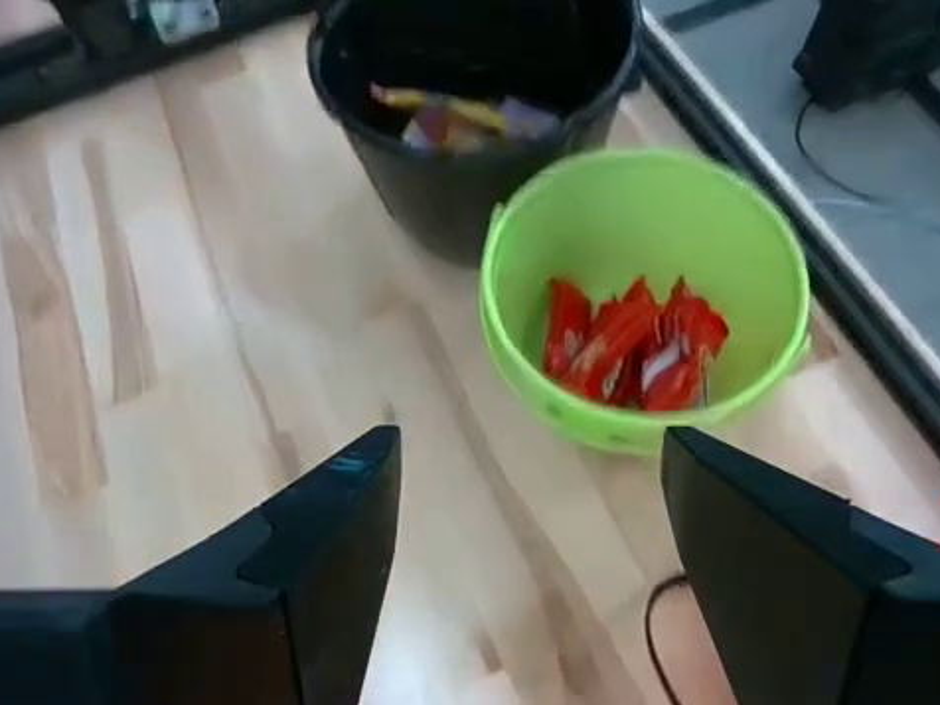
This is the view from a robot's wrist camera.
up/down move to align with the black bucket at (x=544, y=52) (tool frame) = Up by 4 inches
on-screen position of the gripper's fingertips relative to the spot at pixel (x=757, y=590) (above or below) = Above
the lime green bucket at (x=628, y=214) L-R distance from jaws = Right by 3 inches
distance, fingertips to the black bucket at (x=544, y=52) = 15 inches
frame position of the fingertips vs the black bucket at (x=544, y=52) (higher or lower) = Lower
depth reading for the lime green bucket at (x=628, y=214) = 14 inches
